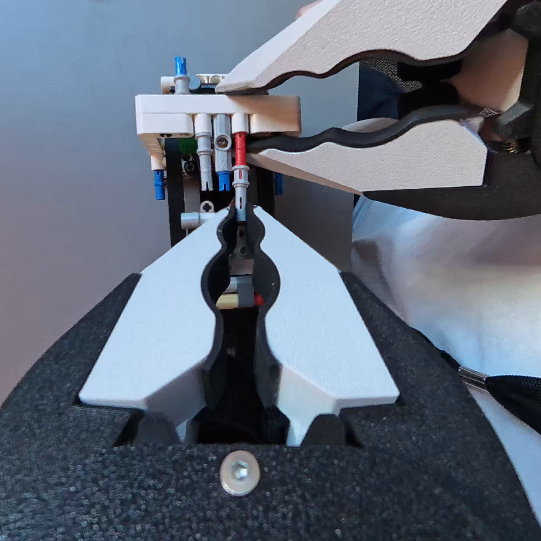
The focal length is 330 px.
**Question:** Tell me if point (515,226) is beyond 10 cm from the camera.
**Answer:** yes

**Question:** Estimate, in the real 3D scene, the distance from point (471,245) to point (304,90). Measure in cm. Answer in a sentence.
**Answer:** The distance from point (471,245) to point (304,90) is 14.2 cm.

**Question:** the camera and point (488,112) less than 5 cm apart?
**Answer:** no

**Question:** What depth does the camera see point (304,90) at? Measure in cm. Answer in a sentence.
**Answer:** From where the picture was taken, point (304,90) is about 20.2 cm away.

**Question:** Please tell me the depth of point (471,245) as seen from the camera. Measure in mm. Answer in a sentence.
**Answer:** From where the picture was taken, point (471,245) is about 213 mm away.

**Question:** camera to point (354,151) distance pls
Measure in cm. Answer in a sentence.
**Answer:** In this image, the depth of point (354,151) is roughly 12.5 cm.

